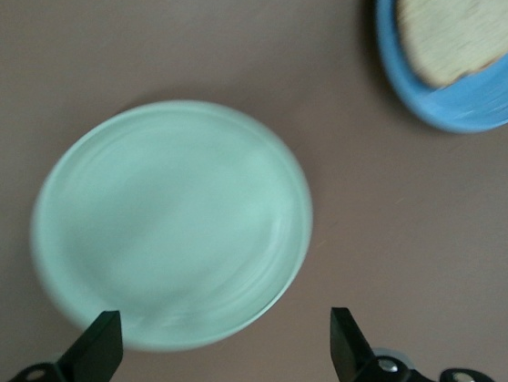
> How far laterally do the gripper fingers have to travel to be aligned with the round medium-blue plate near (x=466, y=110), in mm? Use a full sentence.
The arm's lateral step to align the jaws with the round medium-blue plate near (x=466, y=110) is 196 mm right.
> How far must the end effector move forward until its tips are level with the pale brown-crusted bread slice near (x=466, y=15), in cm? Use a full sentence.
The fingertips would draw level with the pale brown-crusted bread slice near (x=466, y=15) after a forward move of 10.7 cm.
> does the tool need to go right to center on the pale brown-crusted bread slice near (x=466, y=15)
Yes.
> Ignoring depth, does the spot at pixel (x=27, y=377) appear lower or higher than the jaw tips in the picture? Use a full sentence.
In the picture, the spot at pixel (x=27, y=377) appears lower than the jaw tips.
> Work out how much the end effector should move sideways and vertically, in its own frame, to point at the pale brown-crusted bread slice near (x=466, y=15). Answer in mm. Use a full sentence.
To center the pale brown-crusted bread slice near (x=466, y=15) on the tool axis, the gripper moves 168 mm right and 176 mm up.
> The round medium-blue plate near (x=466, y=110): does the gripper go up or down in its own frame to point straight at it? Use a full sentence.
To aim directly at the round medium-blue plate near (x=466, y=110), the end effector must shift, in its own frame, up.
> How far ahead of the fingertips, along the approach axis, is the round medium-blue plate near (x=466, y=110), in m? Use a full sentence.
The gripper's remaining advance to be level with the round medium-blue plate near (x=466, y=110) is 0.147 m.
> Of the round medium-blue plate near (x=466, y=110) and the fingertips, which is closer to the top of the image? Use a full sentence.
The round medium-blue plate near (x=466, y=110) is nearer the top of the image than the fingertips.
